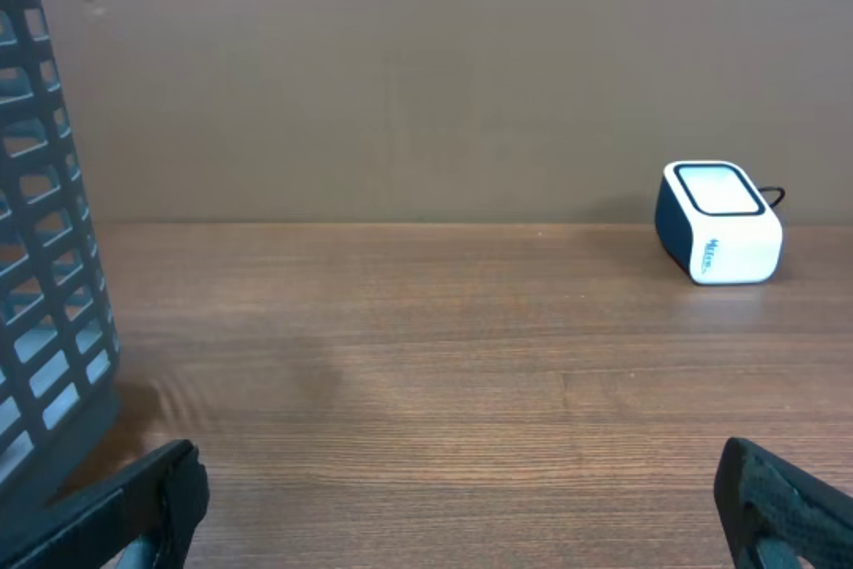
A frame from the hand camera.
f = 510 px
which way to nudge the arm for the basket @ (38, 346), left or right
left
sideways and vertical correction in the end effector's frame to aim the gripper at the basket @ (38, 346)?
8.5 in to the left, 2.7 in down
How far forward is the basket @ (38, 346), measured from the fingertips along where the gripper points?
roughly 5.8 in
